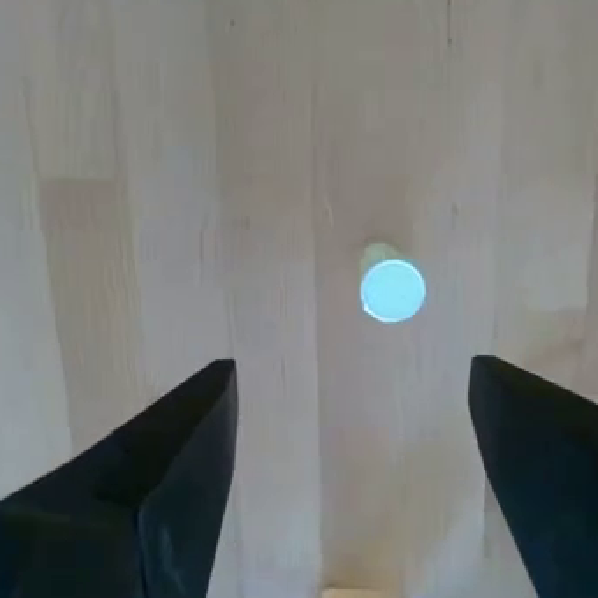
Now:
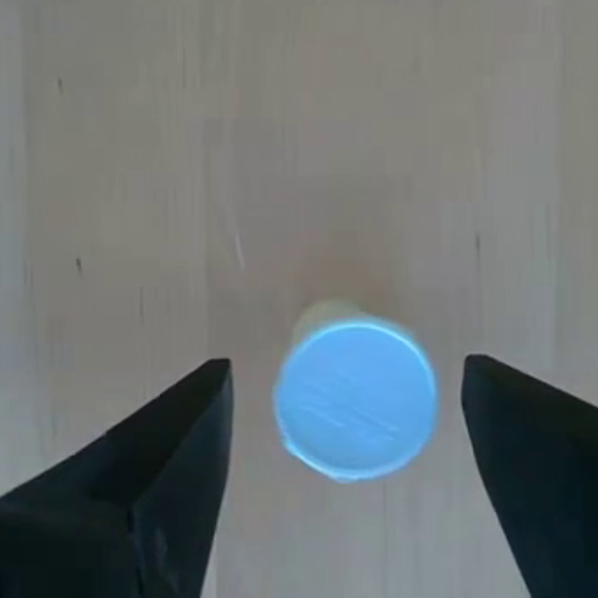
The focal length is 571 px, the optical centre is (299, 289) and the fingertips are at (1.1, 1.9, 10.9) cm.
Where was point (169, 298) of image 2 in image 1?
[294, 240]
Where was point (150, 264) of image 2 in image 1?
[284, 222]
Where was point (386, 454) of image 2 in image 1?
[409, 317]
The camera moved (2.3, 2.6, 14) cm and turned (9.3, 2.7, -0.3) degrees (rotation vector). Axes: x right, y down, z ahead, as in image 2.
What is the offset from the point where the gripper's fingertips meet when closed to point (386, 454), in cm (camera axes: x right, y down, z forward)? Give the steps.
In image 1: (409, 317)
Lens distortion: too large to triangulate
Depth by eye ≈ 9.2 cm
Right of the camera = (x − centre x) × depth / focal length = (386 − 299) × 9.2 / 571 = 1.4 cm
Down from the camera = (y − centre y) × depth / focal length = (454 − 289) × 9.2 / 571 = 2.7 cm
Offset = (right, down, depth) − fingertips = (1.4, 2.7, 9.2) − (1.1, 1.9, 10.9) = (0.3, 0.8, -1.7) cm
Would the fingertips close on that exact spot? yes
